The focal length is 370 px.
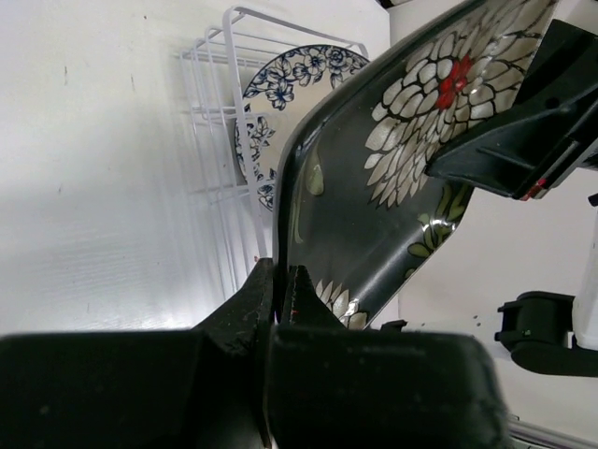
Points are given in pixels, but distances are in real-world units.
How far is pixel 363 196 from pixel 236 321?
11.6 centimetres

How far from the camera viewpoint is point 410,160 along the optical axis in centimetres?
20.2

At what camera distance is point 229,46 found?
334 mm

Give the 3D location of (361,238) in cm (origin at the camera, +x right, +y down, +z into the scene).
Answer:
(3.5, 0.6, 20.8)

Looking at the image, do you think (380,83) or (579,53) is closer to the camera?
(380,83)

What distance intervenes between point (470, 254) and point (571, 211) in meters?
0.223

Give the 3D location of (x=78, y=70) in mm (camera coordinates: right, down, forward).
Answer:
(-201, -143, 330)

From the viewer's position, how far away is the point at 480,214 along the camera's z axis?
868 millimetres

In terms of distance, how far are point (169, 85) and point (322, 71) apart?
0.577 feet

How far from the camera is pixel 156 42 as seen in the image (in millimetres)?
394

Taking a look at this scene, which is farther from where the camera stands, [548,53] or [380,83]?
[548,53]

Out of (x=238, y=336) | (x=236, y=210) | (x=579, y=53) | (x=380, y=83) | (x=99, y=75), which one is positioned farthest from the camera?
(x=236, y=210)

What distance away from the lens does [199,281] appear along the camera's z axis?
452mm

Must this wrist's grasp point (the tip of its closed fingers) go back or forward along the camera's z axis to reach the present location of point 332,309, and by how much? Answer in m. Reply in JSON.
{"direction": "forward", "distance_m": 0.062}

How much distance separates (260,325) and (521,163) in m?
0.225

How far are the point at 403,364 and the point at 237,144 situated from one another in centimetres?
47.6

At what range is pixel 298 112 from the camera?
0.459 meters

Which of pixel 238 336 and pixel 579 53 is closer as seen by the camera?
pixel 238 336

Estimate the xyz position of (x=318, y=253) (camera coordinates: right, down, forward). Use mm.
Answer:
(9, 11, 169)

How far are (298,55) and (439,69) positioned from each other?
29.7 centimetres

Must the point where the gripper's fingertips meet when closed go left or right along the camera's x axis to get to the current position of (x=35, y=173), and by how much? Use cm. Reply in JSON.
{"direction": "left", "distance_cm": 21.5}

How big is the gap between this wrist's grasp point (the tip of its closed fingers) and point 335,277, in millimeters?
59

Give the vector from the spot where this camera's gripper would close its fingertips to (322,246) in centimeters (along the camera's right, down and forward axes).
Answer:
(1.7, -0.8, 2.1)

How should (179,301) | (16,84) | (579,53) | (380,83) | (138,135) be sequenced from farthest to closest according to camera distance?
(179,301)
(138,135)
(16,84)
(579,53)
(380,83)

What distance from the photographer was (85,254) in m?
0.340

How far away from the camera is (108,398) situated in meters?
0.030

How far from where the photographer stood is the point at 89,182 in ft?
1.117
